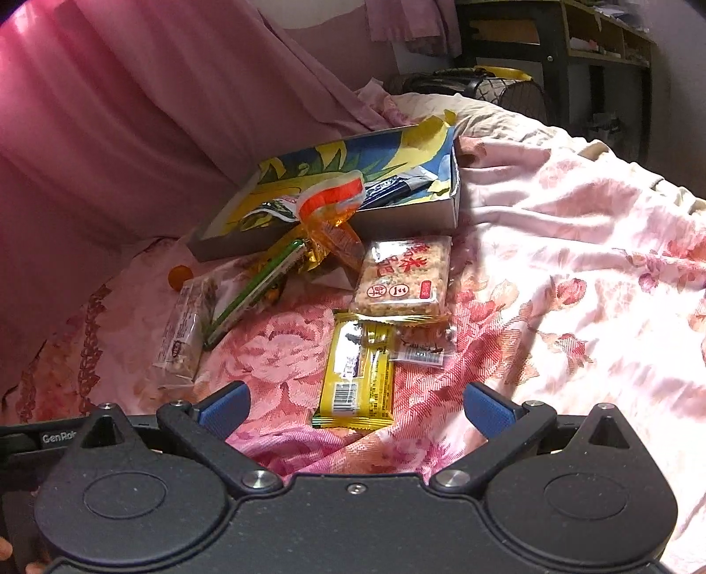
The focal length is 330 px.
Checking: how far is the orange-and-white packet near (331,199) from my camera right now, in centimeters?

28.0 centimeters or so.

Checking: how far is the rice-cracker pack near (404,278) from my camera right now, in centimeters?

28.0 centimeters or so.

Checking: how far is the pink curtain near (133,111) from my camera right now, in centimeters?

43.7 centimeters or so.

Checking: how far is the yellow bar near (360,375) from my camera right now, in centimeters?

24.5 centimeters or so.

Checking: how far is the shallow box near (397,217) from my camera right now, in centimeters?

31.6 centimeters or so.

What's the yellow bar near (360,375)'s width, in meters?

Somewhere near 0.053 meters.

